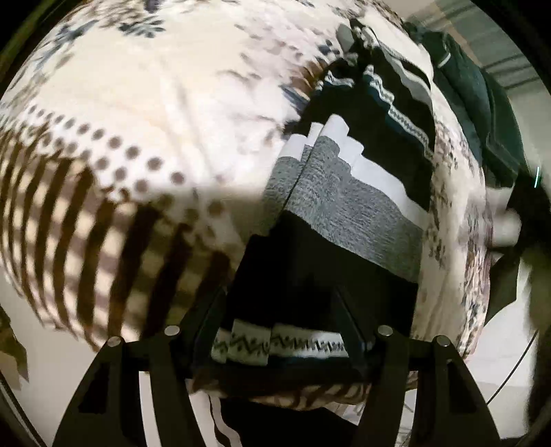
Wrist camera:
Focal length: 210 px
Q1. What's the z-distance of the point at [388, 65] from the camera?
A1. It's 227 millimetres away.

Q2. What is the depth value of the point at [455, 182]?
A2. Close to 413 millimetres.

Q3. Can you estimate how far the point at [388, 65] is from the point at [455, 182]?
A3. Approximately 386 millimetres.

